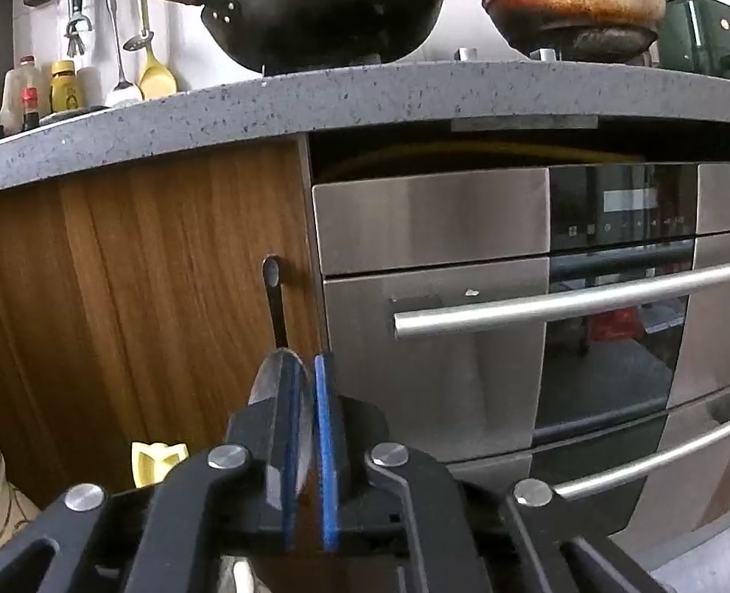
closest to cam between the black wok @ [330, 4] and the speckled grey stone countertop @ [308, 100]?
The speckled grey stone countertop
closest to cam between the brushed stainless oven @ [566, 306] and the rust-coloured frying pan @ [573, 4]?
The brushed stainless oven
closest to cam between the spot at [189, 416] and the spot at [53, 1]?
The spot at [189, 416]
